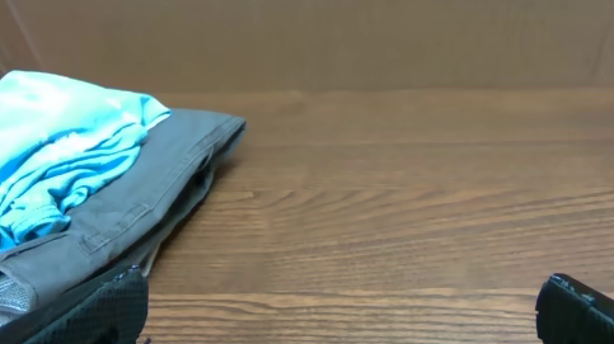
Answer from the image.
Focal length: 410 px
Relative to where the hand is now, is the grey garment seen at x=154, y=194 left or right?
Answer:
left
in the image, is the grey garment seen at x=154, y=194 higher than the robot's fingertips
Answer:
yes
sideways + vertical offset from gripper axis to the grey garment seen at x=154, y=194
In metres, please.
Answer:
left: 0.143 metres and down: 0.097 metres
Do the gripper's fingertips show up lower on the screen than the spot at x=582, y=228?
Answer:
yes
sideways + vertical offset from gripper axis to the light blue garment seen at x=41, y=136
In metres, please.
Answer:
left: 0.230 metres and down: 0.059 metres
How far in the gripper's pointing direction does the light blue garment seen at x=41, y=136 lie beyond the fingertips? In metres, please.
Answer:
0.208 metres
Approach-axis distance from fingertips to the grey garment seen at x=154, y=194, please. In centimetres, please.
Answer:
18.8 centimetres
